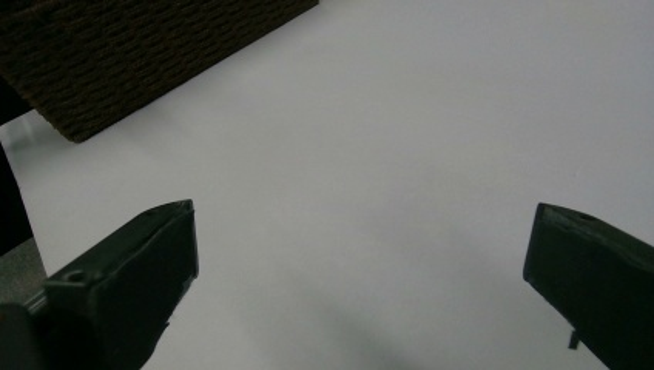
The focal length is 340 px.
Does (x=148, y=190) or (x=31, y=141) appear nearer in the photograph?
(x=148, y=190)

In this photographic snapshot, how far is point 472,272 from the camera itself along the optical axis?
167 mm

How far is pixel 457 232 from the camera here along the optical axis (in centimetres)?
18.4

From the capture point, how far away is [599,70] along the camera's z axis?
244 millimetres

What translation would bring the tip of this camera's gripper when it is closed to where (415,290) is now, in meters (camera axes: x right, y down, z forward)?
(0.036, 0.047, 0.056)

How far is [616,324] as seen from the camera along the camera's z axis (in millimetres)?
62

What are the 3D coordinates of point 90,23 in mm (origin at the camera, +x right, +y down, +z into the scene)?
(-235, -160, 330)

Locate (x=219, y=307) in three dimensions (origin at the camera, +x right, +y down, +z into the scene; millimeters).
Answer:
(-61, 70, 191)

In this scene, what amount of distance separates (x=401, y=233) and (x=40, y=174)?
37.7 centimetres

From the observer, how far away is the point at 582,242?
0.227 ft

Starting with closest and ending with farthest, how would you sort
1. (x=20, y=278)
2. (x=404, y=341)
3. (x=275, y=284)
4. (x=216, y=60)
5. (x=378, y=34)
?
(x=404, y=341)
(x=275, y=284)
(x=378, y=34)
(x=216, y=60)
(x=20, y=278)

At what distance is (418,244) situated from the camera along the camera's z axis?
0.608ft

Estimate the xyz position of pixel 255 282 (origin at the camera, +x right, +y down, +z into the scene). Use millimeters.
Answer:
(-42, 57, 196)

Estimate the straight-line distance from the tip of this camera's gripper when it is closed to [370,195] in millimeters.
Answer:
108

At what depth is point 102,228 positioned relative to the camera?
0.868 ft

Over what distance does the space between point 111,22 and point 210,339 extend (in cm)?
33.8

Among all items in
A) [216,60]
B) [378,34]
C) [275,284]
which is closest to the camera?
[275,284]

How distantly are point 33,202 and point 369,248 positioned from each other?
327 millimetres

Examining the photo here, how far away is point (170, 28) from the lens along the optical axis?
0.378 metres

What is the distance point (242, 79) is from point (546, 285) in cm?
37.0

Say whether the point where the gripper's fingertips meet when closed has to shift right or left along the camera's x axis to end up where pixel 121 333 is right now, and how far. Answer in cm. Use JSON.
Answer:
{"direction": "left", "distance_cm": 4.6}

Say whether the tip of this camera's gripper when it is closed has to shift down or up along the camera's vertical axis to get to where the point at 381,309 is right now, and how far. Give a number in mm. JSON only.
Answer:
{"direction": "down", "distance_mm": 55}

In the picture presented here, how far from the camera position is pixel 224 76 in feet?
1.316

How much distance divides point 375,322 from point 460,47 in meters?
0.270

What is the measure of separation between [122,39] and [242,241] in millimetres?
284

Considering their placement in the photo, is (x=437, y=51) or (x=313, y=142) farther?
(x=437, y=51)

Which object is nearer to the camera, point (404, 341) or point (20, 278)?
point (404, 341)
